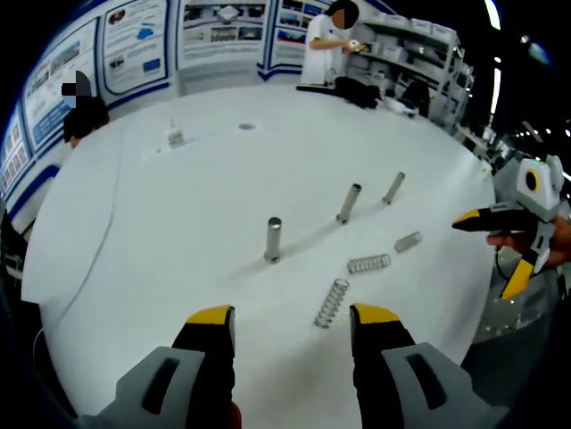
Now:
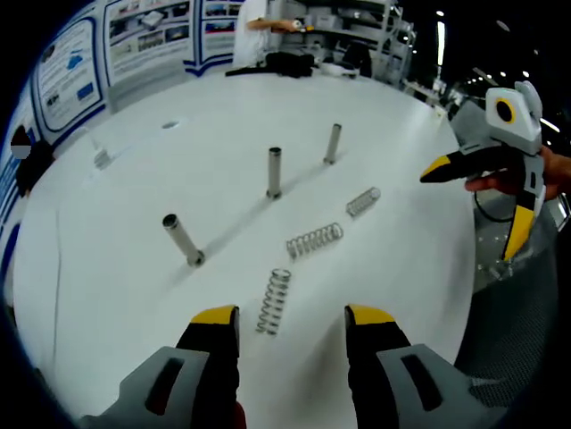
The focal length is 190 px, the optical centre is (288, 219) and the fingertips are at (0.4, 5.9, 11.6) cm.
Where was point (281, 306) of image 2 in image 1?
[337, 307]
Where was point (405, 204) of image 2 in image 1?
[439, 249]
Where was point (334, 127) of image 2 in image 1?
[398, 175]
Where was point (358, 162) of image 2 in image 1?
[409, 206]
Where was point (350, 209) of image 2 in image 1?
[397, 246]
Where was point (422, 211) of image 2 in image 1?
[450, 258]
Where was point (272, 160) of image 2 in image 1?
[352, 194]
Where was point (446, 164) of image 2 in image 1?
[476, 216]
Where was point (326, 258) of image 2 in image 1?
[375, 280]
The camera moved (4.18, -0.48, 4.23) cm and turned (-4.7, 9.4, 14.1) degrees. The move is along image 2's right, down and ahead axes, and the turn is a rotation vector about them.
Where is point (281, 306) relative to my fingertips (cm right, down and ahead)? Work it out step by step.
Match in image 1: (337, 307)
Lens distortion: too large to triangulate
Depth ≈ 13.4 cm
Right of the camera ≈ -0.6 cm
Down from the camera ≈ 6.6 cm
From the fingertips = (right, down, depth) - fingertips = (-0.6, 6.6, 13.4) - (0.4, 5.9, 11.6) = (-1.0, 0.7, 1.8) cm
Is that point where the fingertips would close? no
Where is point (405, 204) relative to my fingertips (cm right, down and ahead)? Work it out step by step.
Match in image 1: (439, 249)
Lens distortion: too large to triangulate
Depth ≈ 21.7 cm
Right of the camera ≈ 15.5 cm
Down from the camera ≈ -2.0 cm
From the fingertips = (right, down, depth) - fingertips = (15.5, -2.0, 21.7) - (0.4, 5.9, 11.6) = (15.1, -7.9, 10.1) cm
Is that point where the fingertips would close? no
